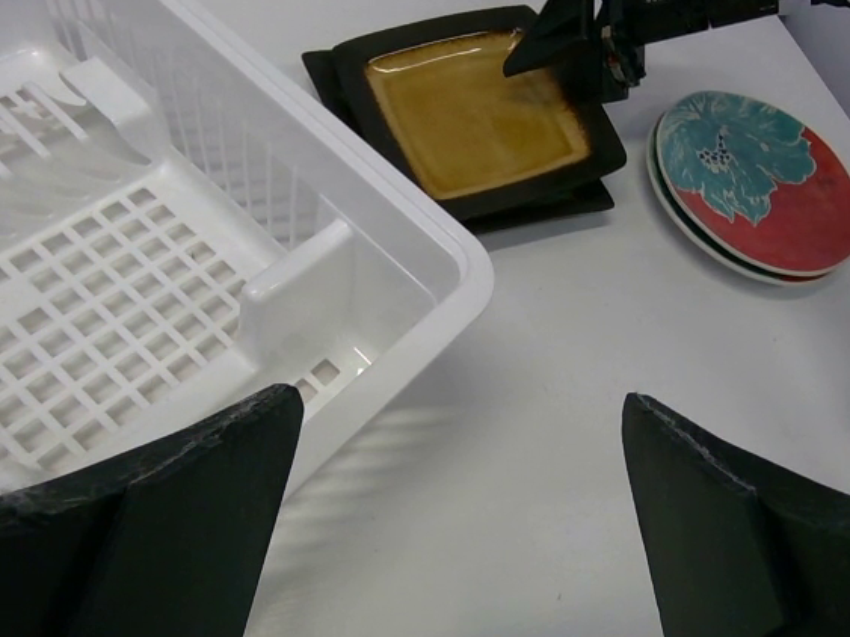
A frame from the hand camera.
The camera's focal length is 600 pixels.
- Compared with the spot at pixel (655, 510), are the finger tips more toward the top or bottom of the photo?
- Top
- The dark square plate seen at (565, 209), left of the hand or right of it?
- Right
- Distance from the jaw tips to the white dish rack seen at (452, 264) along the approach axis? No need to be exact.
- 5 inches
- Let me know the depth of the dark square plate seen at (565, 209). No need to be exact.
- 19 inches
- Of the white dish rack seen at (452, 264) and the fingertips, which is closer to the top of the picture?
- The white dish rack seen at (452, 264)
